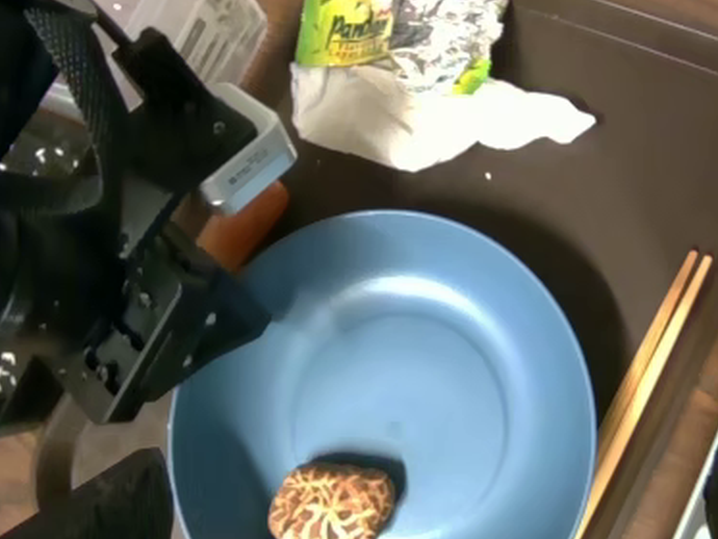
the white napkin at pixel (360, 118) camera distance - 14.3 inches
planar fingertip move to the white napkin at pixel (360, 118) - 2.0 inches left, 0.1 inches up
